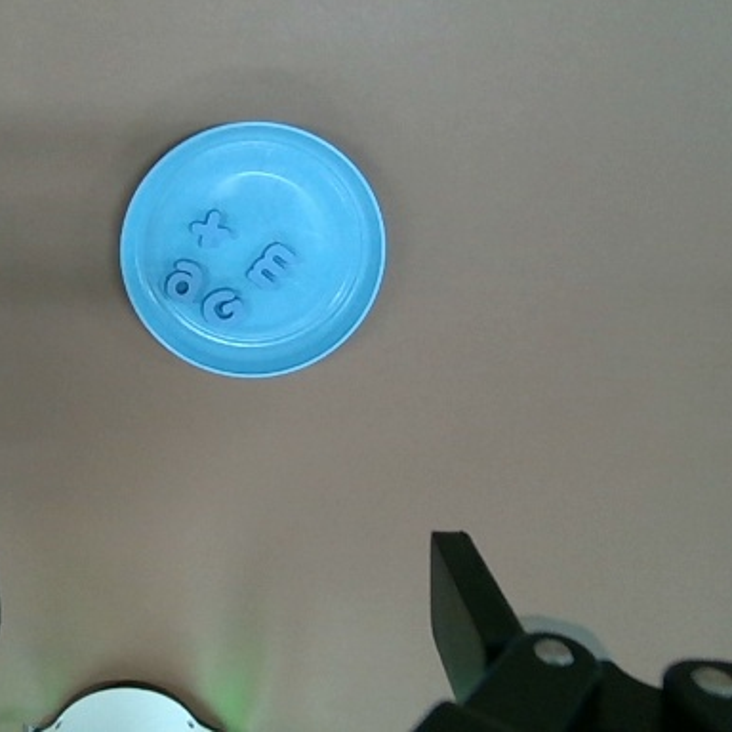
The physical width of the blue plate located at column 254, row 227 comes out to 19.6cm.
